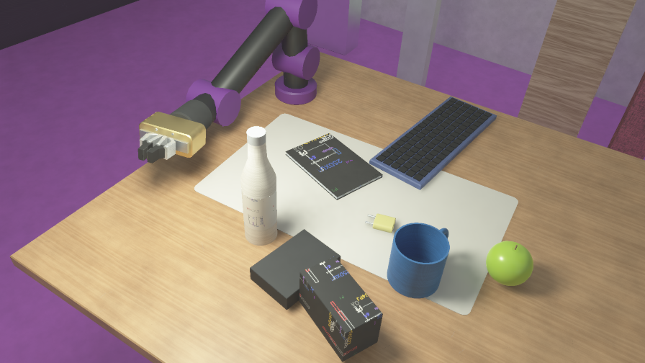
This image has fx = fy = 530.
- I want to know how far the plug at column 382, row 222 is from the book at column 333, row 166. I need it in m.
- 0.195 metres
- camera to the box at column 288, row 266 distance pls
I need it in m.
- 0.880 metres
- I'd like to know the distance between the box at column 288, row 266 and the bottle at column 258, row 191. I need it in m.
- 0.135 metres
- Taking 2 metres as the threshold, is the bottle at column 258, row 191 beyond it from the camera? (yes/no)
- no
